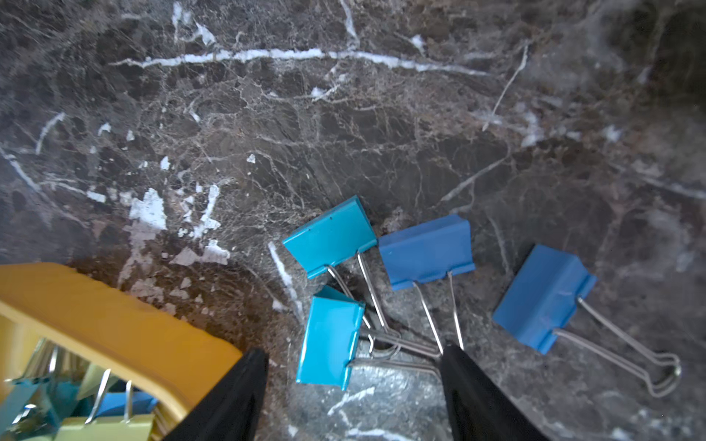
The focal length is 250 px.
**Question:** Estimate the left/right move needed to align the gripper with the blue clip at pixel [552, 279]. Tell me briefly.
**Answer:** Should be 0.106 m right.

**Question:** how far ahead along the gripper direction is the blue clip at pixel [552, 279]
Tell me briefly.
**Answer:** 0.042 m ahead.

**Question:** What's the distance between the gripper's fingertips and the shallow yellow plastic storage box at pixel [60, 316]? Tell me briefly.
**Answer:** The gap is 0.164 m.

**Question:** vertical gripper-frame offset to the blue clip at pixel [552, 279]? Tell me briefly.
**Answer:** Should be 0.004 m up.

